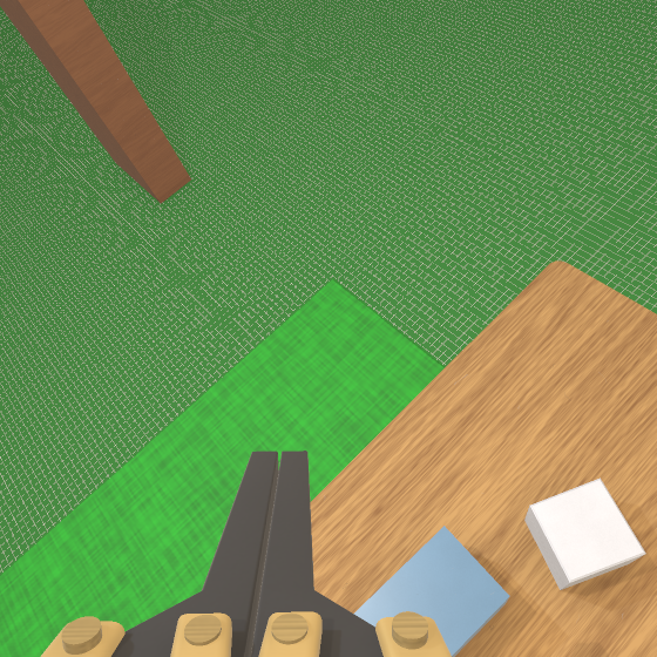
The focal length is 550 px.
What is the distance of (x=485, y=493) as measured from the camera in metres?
0.42

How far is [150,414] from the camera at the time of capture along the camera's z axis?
138.4 centimetres

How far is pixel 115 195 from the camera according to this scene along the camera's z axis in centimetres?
184.6

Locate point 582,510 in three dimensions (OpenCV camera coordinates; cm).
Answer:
(16.5, 11.9, 35.8)

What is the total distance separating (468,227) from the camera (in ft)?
4.75

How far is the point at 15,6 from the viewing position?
128.9 cm

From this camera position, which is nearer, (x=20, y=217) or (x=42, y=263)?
(x=42, y=263)

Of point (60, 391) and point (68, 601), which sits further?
point (60, 391)

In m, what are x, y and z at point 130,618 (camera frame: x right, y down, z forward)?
(-0.158, 0.232, 0.440)

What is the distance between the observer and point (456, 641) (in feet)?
1.06

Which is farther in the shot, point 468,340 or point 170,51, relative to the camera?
point 170,51

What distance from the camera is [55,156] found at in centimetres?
203.6

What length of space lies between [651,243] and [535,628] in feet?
3.91

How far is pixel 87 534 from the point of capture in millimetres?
485

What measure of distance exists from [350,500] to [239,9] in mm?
2346

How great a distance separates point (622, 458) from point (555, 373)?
0.266ft

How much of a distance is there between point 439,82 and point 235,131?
2.259 ft

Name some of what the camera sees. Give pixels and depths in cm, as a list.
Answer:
- block (440, 591): 33.9 cm
